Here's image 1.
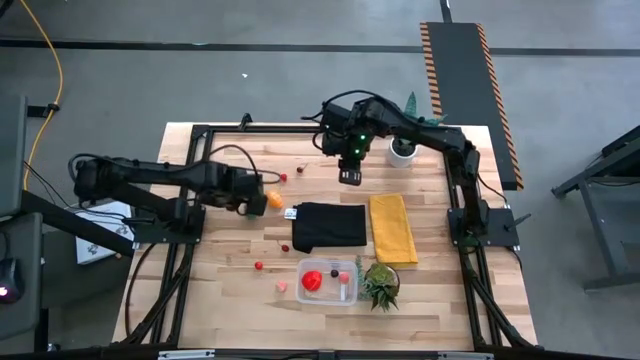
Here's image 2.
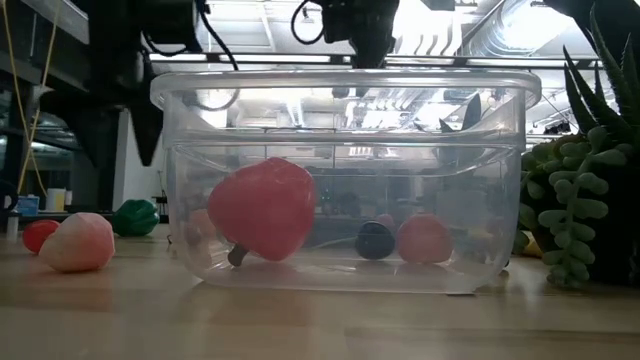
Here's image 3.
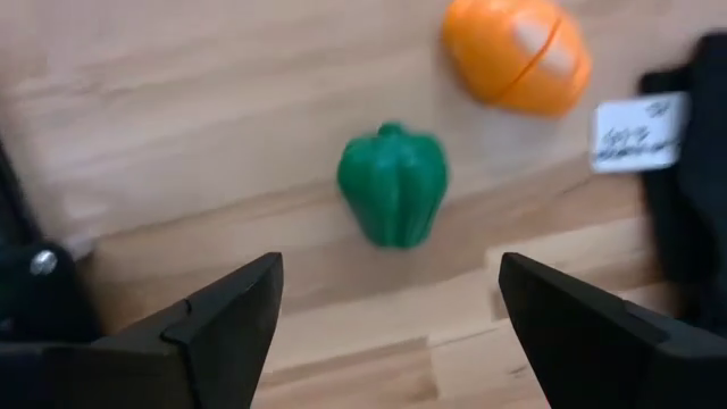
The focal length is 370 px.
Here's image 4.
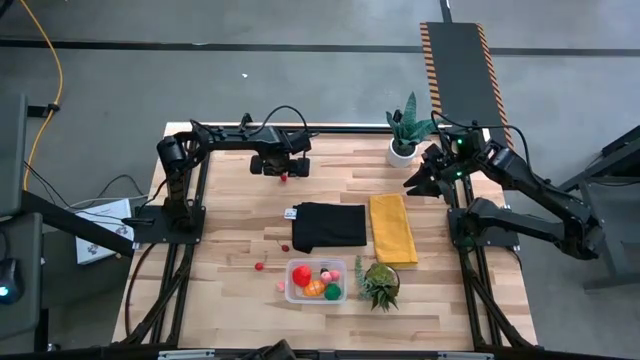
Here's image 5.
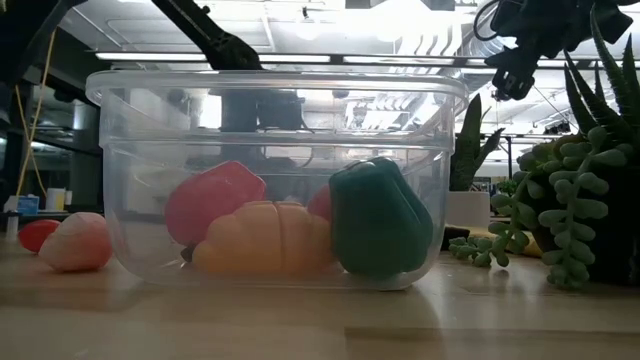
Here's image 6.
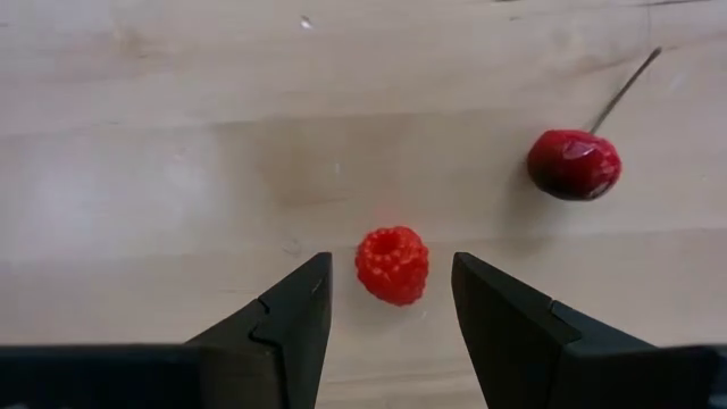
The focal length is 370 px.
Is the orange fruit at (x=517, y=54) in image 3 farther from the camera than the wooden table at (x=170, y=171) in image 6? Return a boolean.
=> True
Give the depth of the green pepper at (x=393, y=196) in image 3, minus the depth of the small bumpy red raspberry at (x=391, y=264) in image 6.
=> 4.3cm.
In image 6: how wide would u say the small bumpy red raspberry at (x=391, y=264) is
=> 2.2cm.
